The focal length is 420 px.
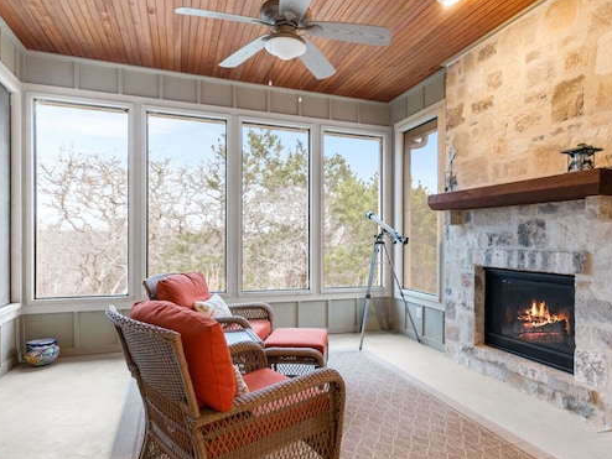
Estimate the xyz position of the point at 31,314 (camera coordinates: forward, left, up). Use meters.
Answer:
(4.42, 2.71, -0.85)

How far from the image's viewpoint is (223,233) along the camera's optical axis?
4.98 metres

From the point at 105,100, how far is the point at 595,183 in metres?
4.57

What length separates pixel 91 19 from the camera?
3.68 metres

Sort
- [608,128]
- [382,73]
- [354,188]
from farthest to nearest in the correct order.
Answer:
[354,188] > [382,73] > [608,128]

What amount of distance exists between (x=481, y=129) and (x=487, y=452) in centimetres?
269

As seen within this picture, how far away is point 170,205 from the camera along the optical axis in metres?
4.81

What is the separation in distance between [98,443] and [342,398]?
163cm

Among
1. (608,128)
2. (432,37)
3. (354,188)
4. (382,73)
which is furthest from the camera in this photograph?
(354,188)

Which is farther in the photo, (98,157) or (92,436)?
(98,157)

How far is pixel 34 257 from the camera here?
4444mm

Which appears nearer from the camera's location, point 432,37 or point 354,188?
point 432,37

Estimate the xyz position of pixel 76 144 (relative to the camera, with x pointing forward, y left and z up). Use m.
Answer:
(4.59, 2.37, 0.89)

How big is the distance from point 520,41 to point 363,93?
2200 mm

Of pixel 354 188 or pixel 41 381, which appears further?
pixel 354 188

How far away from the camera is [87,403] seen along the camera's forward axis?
326cm

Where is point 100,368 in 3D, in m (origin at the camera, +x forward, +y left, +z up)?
(4.12, 1.91, -1.31)

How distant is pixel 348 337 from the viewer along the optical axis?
512 centimetres

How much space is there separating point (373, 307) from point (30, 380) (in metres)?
3.64

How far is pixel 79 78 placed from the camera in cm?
455

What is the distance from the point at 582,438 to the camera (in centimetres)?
245

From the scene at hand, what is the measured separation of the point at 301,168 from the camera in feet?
17.3

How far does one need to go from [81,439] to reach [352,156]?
13.5 feet
